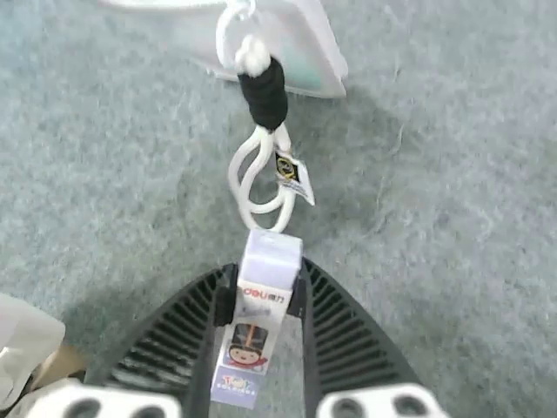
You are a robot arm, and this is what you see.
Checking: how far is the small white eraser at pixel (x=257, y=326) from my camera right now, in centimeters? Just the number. 13.1
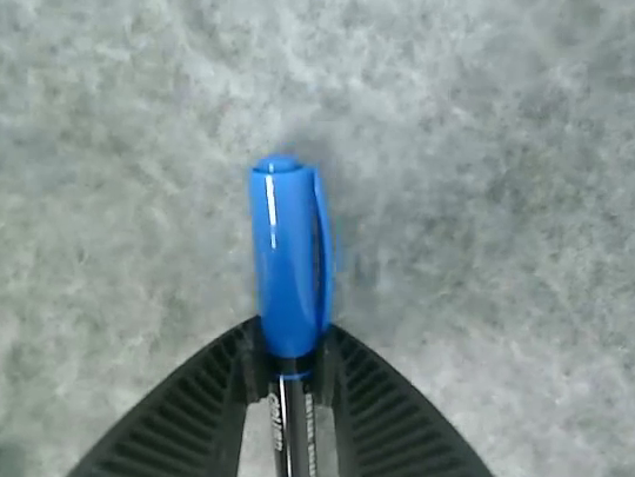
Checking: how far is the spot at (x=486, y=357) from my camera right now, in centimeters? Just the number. 12.8
